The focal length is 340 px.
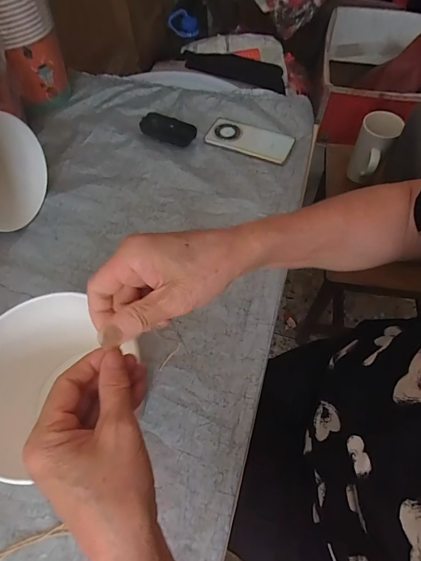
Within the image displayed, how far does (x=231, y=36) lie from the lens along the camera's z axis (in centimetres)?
103.3

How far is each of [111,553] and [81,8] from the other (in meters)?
1.176

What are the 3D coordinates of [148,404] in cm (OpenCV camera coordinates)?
(-7.7, 15.3, 41.9)

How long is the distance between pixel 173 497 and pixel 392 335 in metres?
0.307

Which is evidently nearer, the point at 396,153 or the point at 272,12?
the point at 396,153

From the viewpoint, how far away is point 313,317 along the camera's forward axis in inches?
41.84

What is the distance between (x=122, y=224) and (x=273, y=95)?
42.2 cm

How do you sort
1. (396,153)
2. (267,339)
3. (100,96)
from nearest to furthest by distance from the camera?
(267,339)
(100,96)
(396,153)

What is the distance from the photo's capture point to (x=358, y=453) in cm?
28.4

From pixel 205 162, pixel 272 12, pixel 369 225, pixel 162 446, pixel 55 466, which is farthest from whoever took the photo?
pixel 272 12

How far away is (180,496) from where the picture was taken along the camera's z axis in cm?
37.0

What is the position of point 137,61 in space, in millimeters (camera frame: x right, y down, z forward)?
(-235, -705, 1083)

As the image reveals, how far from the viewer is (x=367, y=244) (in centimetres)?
33.4

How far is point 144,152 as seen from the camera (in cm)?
62.4

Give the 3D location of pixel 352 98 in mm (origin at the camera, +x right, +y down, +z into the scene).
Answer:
(463, -595, 1108)

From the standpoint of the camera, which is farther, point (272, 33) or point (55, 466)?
point (272, 33)

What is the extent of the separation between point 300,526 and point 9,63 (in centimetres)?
81.5

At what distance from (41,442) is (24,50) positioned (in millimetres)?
676

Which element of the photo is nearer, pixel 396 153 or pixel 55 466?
pixel 55 466

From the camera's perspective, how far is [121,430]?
21.8 centimetres

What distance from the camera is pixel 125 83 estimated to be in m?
0.739

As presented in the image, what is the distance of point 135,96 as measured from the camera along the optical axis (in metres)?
0.706

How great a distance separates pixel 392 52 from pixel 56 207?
165.5cm
